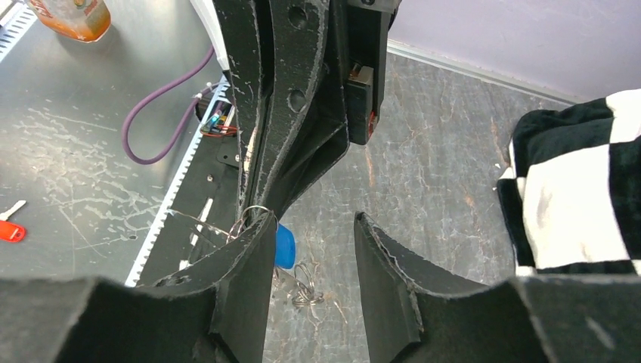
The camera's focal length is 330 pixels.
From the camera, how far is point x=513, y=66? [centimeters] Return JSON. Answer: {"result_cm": 69.1}
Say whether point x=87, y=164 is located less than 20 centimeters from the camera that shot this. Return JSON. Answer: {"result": false}
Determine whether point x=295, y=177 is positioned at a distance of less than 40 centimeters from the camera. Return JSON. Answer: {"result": true}
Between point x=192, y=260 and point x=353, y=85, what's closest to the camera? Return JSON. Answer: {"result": "point x=353, y=85"}
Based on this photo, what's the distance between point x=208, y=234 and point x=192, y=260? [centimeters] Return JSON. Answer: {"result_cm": 4.0}
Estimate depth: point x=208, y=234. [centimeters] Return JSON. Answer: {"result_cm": 46.7}
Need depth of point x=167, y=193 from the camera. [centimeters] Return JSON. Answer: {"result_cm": 48.0}
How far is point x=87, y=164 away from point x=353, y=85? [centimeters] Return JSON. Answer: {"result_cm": 48.6}
